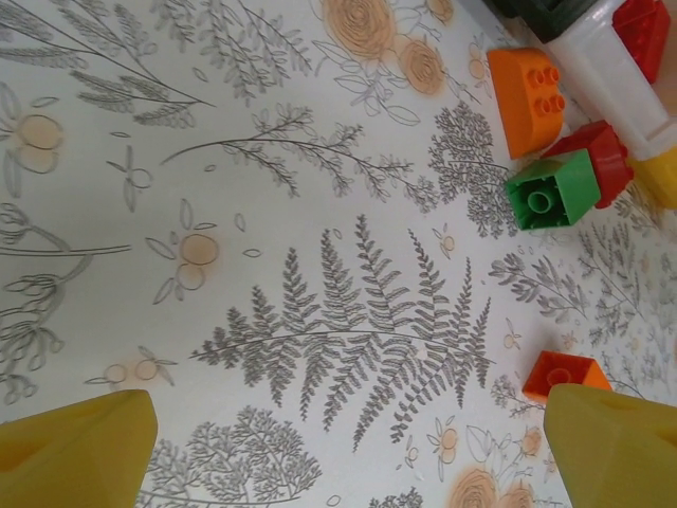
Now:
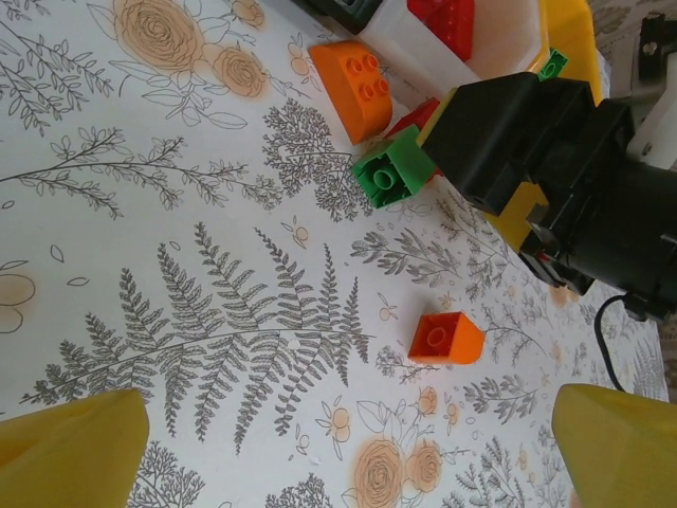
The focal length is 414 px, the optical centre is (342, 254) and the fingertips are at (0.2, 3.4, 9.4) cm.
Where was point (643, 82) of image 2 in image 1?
out of view
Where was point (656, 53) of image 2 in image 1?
out of view
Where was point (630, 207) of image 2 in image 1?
out of view
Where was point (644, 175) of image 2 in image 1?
out of view
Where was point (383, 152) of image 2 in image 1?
[550, 175]
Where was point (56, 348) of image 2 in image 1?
[225, 313]
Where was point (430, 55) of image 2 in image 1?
[617, 75]
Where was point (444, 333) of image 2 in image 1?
[569, 377]
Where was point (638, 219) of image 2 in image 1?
out of view
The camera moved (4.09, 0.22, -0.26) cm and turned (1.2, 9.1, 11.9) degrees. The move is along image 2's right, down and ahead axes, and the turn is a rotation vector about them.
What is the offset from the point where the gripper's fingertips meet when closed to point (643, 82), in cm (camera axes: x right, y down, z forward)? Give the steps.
Same point in image 1: out of view, so can't triangulate
Depth ~ 19.0 cm
Right of the camera ~ 14.1 cm
Down from the camera ~ -8.0 cm
From the fingertips = (right, down, depth) - fingertips = (14.1, -8.0, 19.0) - (0.2, 3.4, 9.4) = (13.9, -11.4, 9.6) cm
Would the fingertips close on that exact spot? no
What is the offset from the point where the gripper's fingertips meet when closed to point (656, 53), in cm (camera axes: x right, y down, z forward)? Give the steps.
Same point in image 1: out of view, so can't triangulate
Depth ~ 18.9 cm
Right of the camera ~ 14.5 cm
Down from the camera ~ -9.3 cm
From the fingertips = (right, down, depth) - fingertips = (14.5, -9.3, 18.9) - (0.2, 3.4, 9.4) = (14.3, -12.7, 9.5) cm
Would the fingertips close on that exact spot? no
